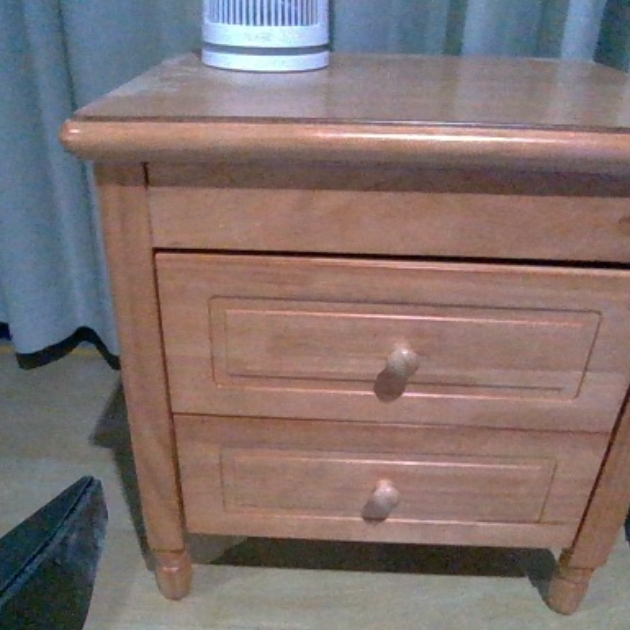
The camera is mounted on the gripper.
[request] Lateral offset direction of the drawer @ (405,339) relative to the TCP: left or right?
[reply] Right.
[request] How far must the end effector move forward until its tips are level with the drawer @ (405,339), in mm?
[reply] 340 mm.
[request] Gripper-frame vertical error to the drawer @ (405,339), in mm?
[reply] Down 147 mm.
